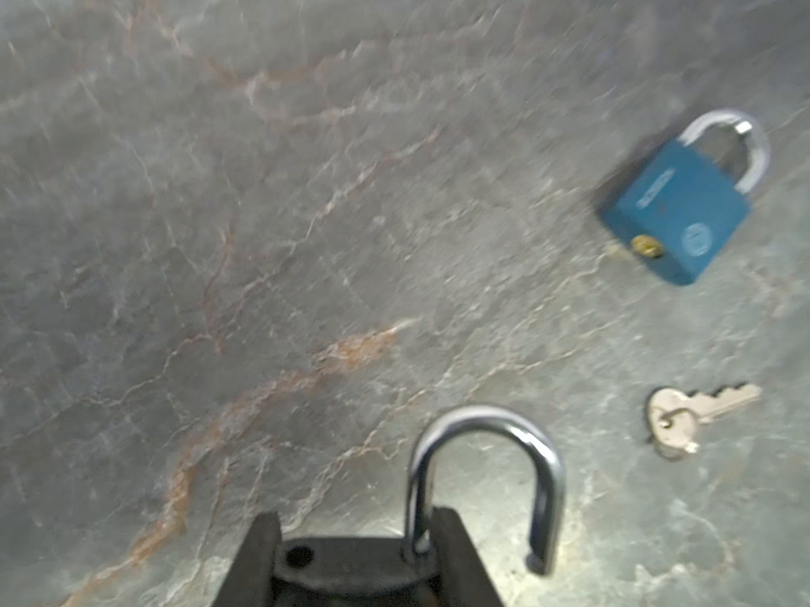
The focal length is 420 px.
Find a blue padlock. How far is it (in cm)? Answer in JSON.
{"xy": [677, 214], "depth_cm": 14.4}
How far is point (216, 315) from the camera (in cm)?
15.1
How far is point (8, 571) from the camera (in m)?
0.140
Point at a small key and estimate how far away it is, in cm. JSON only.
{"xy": [677, 411], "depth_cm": 15.1}
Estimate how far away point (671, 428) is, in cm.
15.0
